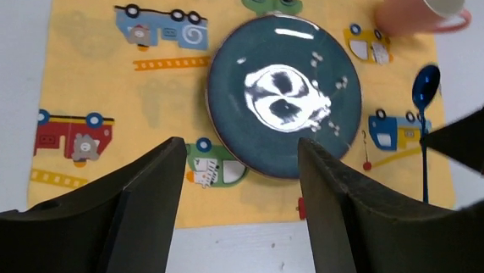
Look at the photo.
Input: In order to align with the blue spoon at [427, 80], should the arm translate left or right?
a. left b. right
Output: b. right
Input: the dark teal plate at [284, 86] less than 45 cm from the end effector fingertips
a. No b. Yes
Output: b. Yes
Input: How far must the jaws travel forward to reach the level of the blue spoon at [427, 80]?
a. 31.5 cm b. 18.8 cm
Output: b. 18.8 cm
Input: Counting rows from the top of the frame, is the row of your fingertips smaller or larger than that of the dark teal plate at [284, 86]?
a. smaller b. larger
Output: b. larger
